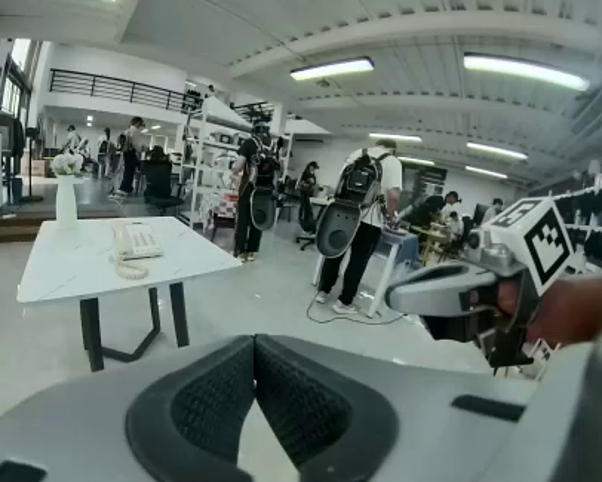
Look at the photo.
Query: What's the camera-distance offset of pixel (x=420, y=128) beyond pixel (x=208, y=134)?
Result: About 5.9 feet further away.
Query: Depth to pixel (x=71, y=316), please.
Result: Roughly 3.2 feet.
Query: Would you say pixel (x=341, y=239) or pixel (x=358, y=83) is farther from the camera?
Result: pixel (x=358, y=83)
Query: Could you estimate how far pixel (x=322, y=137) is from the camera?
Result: Close to 17.8 feet.
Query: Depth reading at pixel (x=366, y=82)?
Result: About 11.2 feet from the camera.
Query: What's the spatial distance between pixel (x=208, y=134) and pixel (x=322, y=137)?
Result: They're about 10.3 feet apart.
